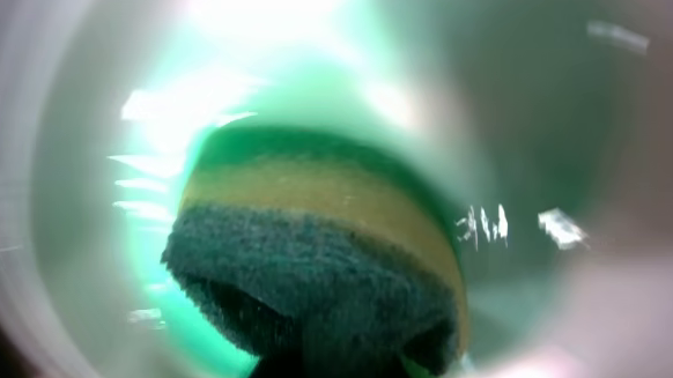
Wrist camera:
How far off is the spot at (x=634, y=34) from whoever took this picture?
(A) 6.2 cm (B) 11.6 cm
A
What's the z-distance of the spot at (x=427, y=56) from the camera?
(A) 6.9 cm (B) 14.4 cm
A
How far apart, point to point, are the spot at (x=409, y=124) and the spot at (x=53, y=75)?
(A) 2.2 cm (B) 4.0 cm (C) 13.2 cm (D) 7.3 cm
D
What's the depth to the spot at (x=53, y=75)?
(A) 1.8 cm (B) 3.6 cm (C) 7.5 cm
C
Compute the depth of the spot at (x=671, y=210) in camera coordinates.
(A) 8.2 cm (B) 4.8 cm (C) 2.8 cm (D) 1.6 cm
A
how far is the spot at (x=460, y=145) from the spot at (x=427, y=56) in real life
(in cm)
2.0 cm
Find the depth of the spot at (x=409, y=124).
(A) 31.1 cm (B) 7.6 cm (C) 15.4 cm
B
